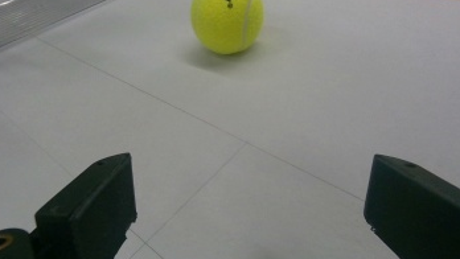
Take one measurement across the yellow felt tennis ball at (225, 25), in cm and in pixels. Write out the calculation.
Real span ≈ 5.9 cm
Edge pixels: (193, 25), (261, 25)
Apparent span = 261 - 193 = 68 px
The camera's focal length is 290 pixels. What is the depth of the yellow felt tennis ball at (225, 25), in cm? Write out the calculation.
Distance from the camera = focal length × real span / apparent span = 290 × 5.9 / 68 = 25.2 cm
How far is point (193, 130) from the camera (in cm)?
21.5
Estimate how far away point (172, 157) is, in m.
0.199
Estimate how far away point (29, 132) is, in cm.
23.4
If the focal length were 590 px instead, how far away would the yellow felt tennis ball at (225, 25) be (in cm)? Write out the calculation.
Distance from the camera = focal length × real span / apparent span = 590 × 5.9 / 68 = 51.2 cm
